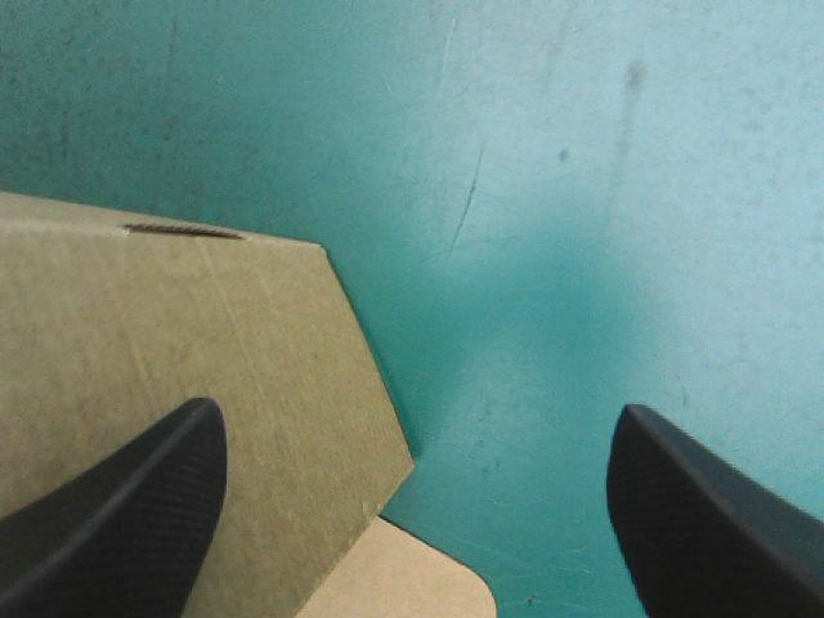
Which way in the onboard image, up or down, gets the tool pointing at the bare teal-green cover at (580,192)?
Up.
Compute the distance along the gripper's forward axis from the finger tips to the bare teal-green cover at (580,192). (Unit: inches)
Around 5.5 inches.
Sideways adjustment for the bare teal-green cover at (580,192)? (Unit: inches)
Right 2.5 inches.
